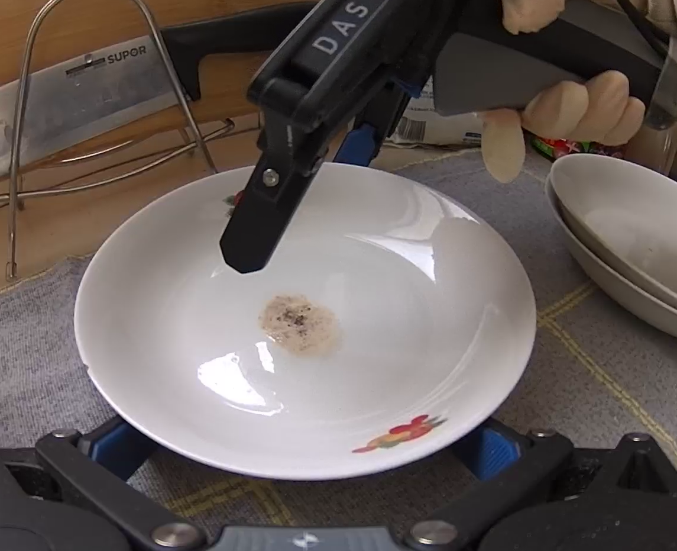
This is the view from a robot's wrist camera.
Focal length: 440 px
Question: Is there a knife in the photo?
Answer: Yes, there is a large knife with a black handle at the upper left.

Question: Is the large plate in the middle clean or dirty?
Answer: The plate is dirty, with a brownish stain near its middle.

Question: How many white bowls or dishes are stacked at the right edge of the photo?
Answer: There are two stacked at the right edge.

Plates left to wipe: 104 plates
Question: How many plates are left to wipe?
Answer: There are 104 plates left to wipe.

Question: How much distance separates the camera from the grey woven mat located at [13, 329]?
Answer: 0.173 meters

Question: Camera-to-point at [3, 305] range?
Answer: 0.186 meters

